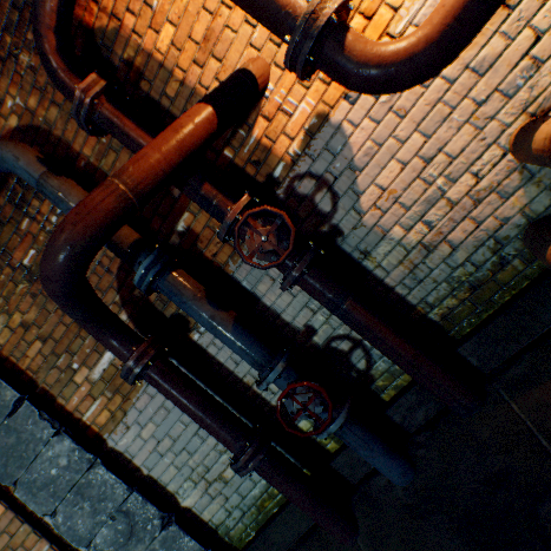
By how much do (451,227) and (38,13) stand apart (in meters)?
2.75

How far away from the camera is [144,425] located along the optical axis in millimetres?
2980

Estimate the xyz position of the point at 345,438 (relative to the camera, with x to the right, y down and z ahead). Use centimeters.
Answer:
(45, 108, 244)

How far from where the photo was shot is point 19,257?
3.00 meters

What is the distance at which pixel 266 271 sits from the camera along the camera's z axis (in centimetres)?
271

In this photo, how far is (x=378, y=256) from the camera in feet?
8.28

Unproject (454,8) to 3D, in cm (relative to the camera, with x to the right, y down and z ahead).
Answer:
(73, -108, 171)

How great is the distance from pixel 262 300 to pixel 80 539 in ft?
7.94

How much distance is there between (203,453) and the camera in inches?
116

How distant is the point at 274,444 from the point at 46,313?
2161mm

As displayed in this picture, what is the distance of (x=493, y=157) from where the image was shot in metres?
2.21

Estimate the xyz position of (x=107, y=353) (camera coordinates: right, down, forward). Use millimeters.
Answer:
(-1387, 647, 2974)

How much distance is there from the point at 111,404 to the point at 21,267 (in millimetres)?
1357

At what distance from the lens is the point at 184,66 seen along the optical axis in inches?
99.1

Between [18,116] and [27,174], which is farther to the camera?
[18,116]

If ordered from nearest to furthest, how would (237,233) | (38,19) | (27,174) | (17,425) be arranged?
(237,233) < (38,19) < (27,174) < (17,425)

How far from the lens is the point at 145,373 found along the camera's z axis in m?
2.52

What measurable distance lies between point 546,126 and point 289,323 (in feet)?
5.75

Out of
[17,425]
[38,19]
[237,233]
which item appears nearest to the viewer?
[237,233]

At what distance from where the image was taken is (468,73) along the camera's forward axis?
6.96ft

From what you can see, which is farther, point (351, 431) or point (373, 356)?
point (373, 356)

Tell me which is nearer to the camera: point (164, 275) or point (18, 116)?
point (164, 275)

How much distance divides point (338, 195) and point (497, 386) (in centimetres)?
150
